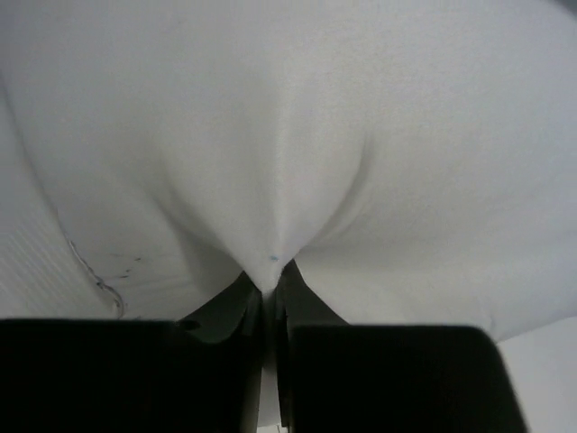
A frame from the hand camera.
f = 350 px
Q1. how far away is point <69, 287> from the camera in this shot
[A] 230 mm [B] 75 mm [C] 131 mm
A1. A

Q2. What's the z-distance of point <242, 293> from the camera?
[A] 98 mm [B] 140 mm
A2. A

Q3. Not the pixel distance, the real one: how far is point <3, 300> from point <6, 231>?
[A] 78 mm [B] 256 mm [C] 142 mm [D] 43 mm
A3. D

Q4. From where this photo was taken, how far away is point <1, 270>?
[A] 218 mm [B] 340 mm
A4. A

